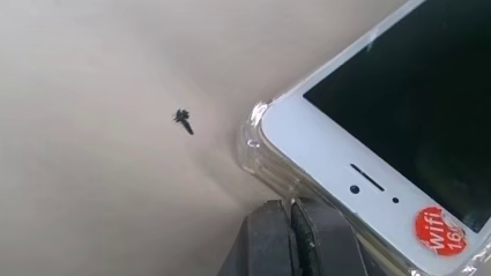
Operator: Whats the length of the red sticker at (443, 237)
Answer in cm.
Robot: 1.2 centimetres.
